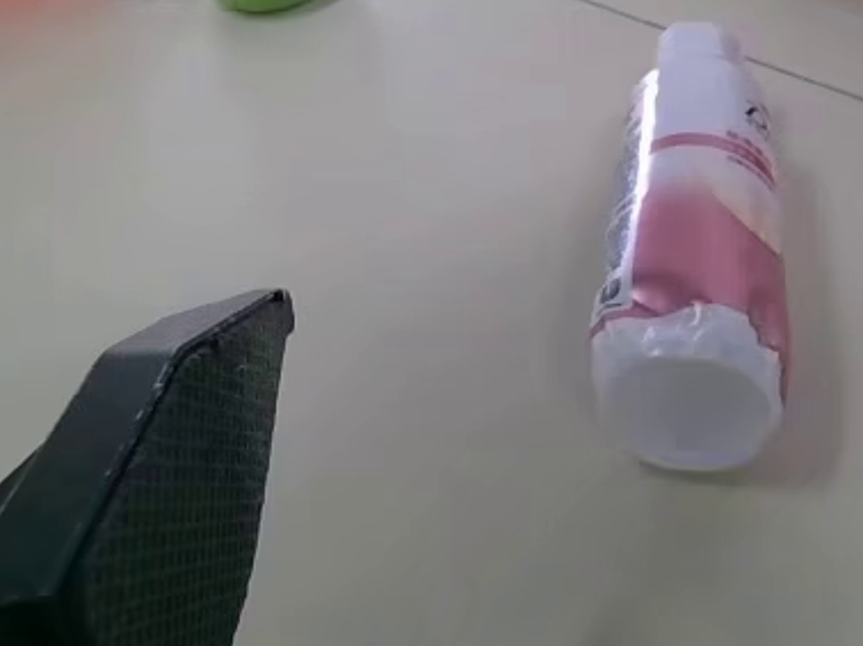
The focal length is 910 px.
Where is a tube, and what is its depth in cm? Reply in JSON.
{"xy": [695, 279], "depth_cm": 16.5}
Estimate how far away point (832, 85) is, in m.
0.29
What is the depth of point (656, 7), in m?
0.34
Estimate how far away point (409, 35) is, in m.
0.33
